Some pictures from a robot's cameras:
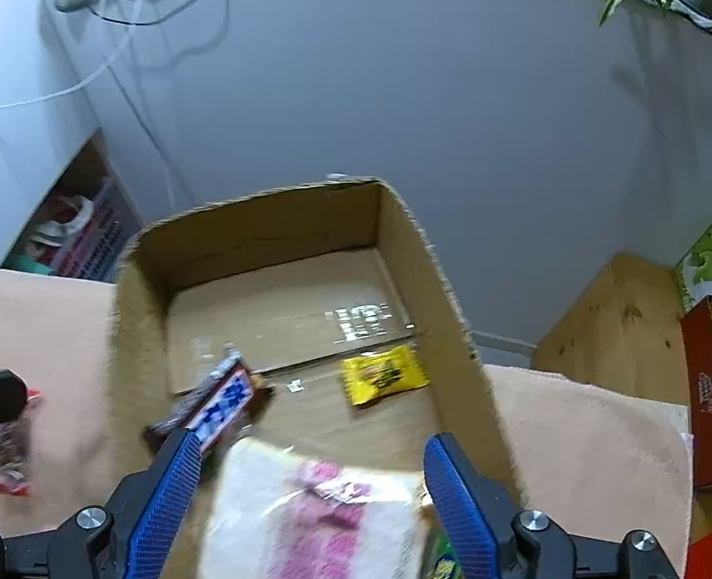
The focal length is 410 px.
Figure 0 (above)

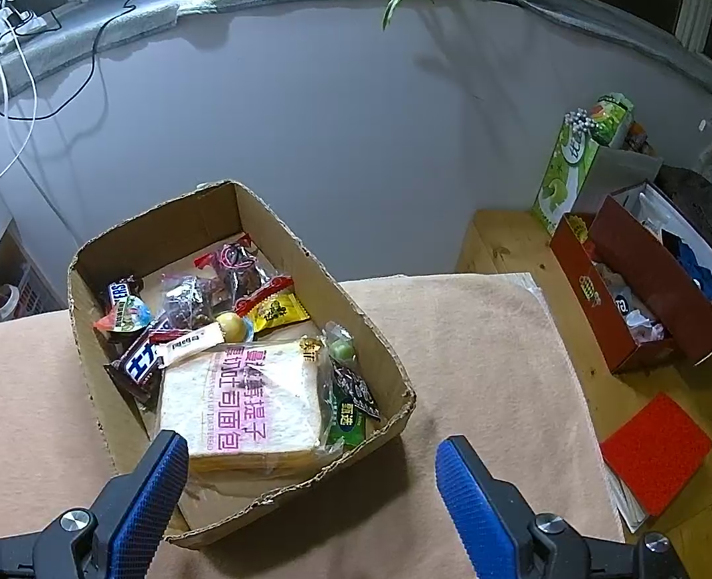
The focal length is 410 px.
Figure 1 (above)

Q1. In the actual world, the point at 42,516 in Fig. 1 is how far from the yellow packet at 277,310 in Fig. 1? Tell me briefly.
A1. Somewhere around 0.245 m.

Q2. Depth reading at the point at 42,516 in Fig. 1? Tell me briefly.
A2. Looks like 0.195 m.

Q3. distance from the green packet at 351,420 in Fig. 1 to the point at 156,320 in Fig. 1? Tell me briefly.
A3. Roughly 0.162 m in a straight line.

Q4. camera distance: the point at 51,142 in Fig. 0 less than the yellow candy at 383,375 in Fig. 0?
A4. No

